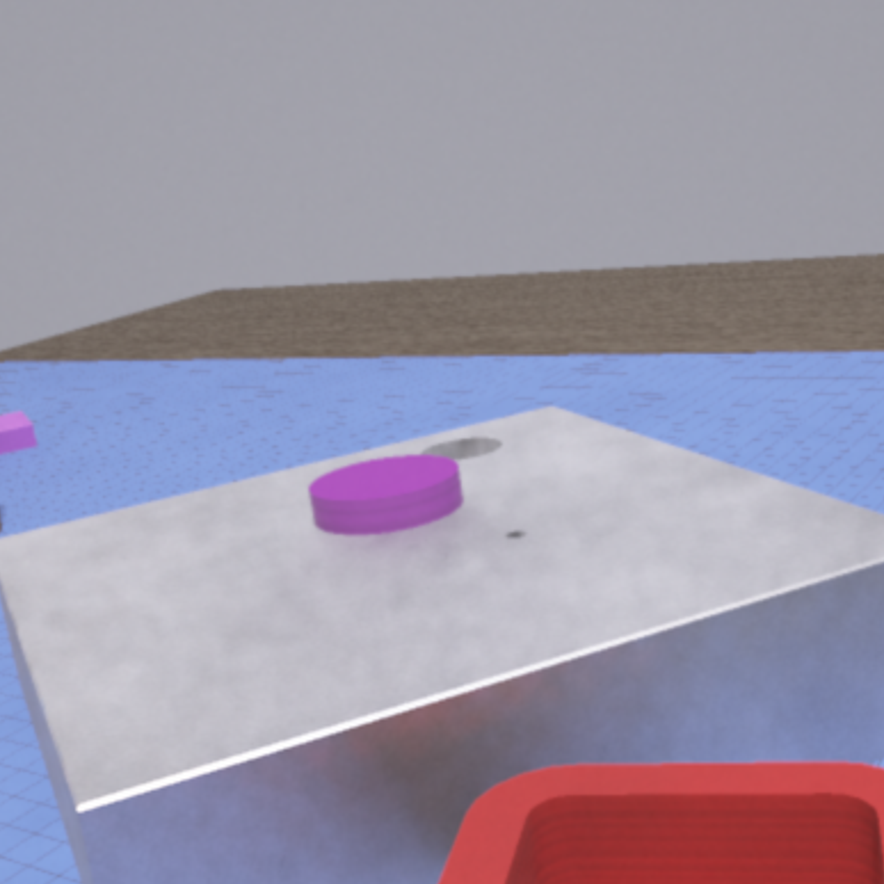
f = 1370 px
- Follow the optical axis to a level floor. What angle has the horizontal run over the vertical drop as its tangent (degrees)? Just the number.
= 76
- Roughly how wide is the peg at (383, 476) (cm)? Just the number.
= 3.4
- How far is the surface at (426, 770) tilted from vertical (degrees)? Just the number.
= 0
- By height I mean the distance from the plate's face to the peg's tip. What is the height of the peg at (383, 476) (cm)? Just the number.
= 0.8
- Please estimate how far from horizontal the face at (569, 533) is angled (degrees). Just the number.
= 0
